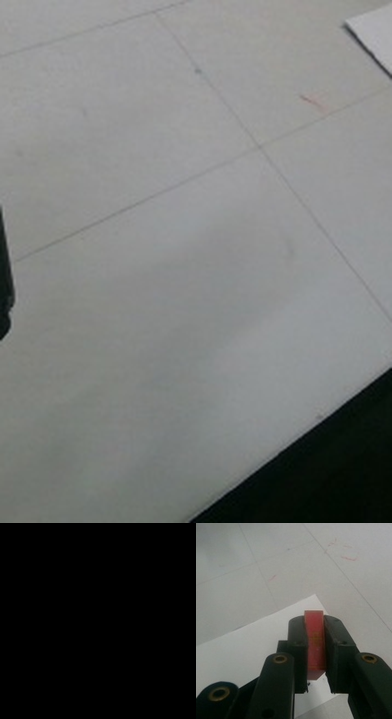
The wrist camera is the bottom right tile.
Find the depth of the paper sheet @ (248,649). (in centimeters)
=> It's roughly 18.2 centimeters from the lens.
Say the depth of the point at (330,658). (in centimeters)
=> I'd say 8.2 centimeters.
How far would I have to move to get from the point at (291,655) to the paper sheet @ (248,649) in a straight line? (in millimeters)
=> They're about 118 millimeters apart.
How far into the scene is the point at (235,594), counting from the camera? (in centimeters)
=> Roughly 22.3 centimeters from the viewpoint.
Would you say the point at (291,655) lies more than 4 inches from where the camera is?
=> no
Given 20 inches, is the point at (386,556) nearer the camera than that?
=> yes
